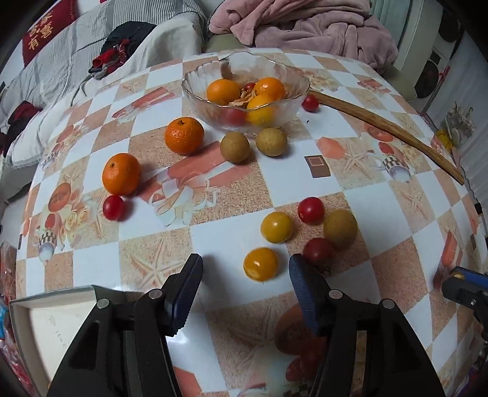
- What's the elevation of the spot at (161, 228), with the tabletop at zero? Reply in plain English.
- It's 0.0 cm up.
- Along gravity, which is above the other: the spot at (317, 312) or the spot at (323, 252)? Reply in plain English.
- The spot at (317, 312) is higher.
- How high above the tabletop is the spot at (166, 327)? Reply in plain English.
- It's 5.4 cm up.
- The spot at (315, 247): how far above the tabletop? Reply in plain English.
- Its height is 1.8 cm.
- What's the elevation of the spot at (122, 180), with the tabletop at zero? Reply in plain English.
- Its height is 2.3 cm.
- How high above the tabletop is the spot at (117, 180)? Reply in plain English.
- It's 2.5 cm up.
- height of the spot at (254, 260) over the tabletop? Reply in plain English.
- It's 1.8 cm up.
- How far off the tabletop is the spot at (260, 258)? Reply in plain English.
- Its height is 1.9 cm.
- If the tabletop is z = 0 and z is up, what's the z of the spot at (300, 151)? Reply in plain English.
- Its height is 0.0 cm.
